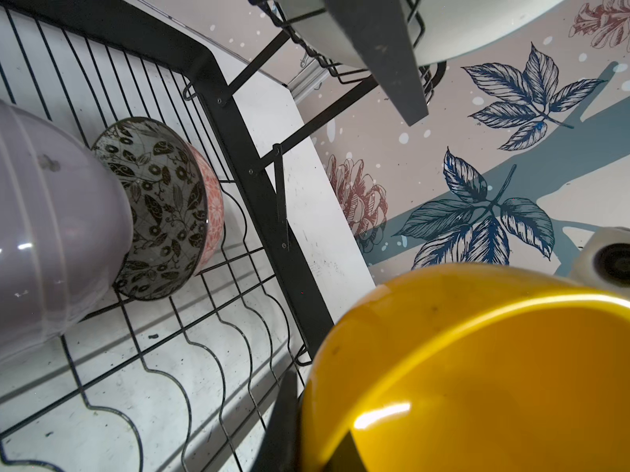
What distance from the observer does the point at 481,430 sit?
0.118m

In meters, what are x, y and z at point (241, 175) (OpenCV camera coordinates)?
(-0.096, -0.074, 0.340)

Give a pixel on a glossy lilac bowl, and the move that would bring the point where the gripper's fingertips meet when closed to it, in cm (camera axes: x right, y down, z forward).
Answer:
(21, 229), offset (-9.8, -5.1, -0.6)

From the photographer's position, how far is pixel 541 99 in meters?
0.516

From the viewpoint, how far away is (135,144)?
19.1 centimetres

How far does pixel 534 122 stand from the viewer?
524 mm

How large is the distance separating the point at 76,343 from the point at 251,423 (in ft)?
0.530

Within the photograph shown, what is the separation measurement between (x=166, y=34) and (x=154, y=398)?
0.337 metres

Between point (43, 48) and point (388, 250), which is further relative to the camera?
point (388, 250)

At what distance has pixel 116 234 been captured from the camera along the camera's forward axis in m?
0.130

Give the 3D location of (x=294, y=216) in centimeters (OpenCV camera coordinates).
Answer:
(-3.7, -3.3, 47.6)

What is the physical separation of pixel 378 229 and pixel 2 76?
0.662 m

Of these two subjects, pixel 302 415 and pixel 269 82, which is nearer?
pixel 302 415

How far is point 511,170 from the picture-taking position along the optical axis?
21.75 inches

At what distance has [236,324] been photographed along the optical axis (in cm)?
28.4

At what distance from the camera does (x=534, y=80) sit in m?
0.516

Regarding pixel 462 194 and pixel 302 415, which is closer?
pixel 302 415

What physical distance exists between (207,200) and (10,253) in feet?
0.284

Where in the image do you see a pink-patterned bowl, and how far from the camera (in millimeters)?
[165, 213], 225 millimeters
